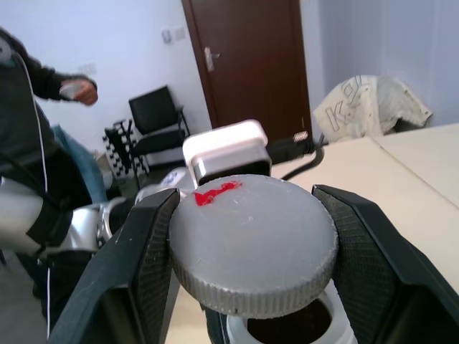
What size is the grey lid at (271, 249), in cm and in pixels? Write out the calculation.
True size ~ 4.6 cm
Endpoints: (170, 232), (334, 260)
Size in pixels = sqrt((334 - 170)**2 + (260 - 232)**2) = 166 px
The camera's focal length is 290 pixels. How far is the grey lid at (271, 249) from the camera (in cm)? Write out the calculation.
Distance from the camera = focal length * true size / size in pixels = 290 * 4.6 / 166 = 8.0 cm
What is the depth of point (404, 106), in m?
1.018
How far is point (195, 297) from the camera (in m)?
0.073
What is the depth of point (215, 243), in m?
0.078
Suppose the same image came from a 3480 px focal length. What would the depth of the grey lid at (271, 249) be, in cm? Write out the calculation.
Distance from the camera = focal length * true size / size in pixels = 3480 * 4.6 / 166 = 96.4 cm
